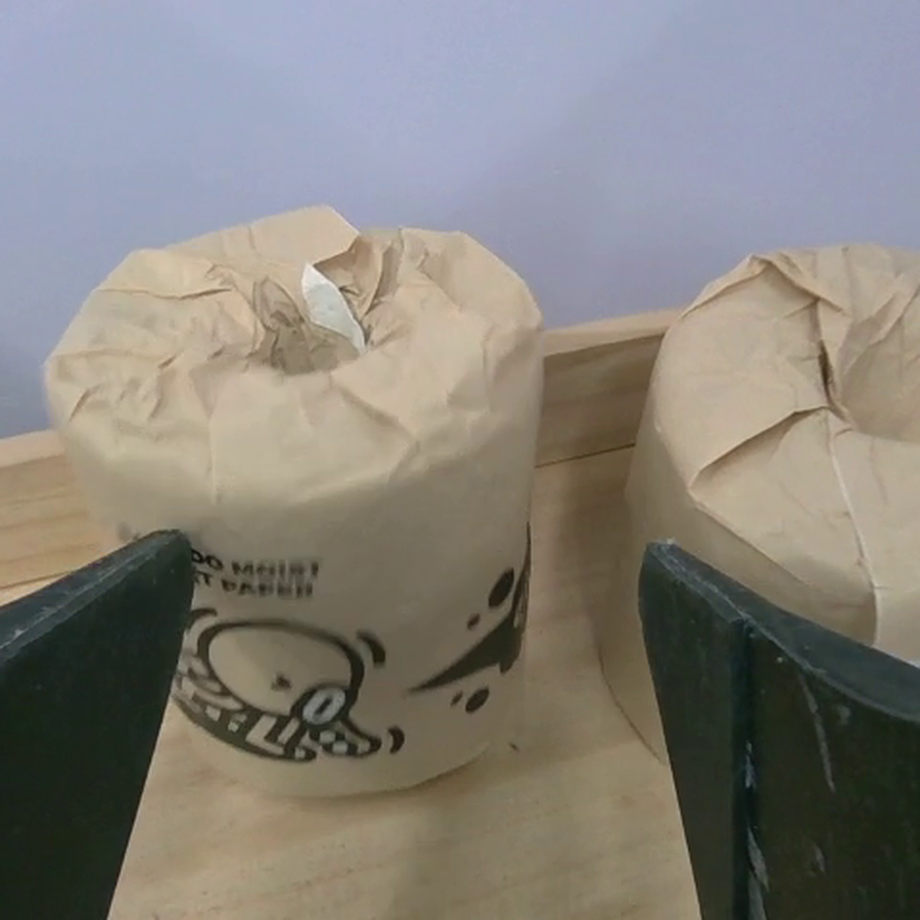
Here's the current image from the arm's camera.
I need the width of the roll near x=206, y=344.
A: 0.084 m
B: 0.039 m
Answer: A: 0.084 m
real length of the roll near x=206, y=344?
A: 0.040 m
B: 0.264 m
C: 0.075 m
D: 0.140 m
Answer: D: 0.140 m
